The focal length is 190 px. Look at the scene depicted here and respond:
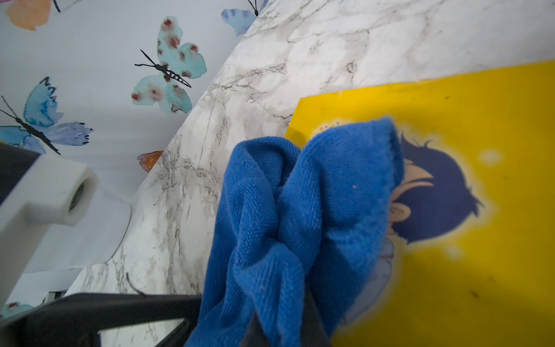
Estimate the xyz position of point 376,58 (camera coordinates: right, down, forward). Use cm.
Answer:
(7.8, -8.4, 15.5)

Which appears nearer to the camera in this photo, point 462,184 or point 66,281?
point 462,184

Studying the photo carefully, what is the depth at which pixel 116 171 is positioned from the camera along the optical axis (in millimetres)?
372

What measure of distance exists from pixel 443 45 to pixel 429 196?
0.347ft

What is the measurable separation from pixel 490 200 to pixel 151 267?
283 mm

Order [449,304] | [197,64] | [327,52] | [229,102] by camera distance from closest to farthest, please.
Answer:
1. [449,304]
2. [327,52]
3. [229,102]
4. [197,64]

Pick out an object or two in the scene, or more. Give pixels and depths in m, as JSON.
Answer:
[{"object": "desk", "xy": [330, 44], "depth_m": 0.194}]

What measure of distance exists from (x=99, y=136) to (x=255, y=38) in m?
0.311

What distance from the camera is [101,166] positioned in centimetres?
35.5

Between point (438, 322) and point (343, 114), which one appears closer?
point (438, 322)

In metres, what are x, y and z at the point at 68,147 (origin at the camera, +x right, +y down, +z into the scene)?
(-0.349, -0.038, 0.320)

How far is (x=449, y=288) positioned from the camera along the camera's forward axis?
73mm

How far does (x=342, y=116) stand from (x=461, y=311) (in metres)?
0.103

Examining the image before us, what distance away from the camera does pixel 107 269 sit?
0.280 meters

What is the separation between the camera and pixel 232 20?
0.379m

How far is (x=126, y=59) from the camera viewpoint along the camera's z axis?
31.9 centimetres

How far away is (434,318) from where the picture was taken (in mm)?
73

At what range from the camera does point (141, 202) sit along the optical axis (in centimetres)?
30.5
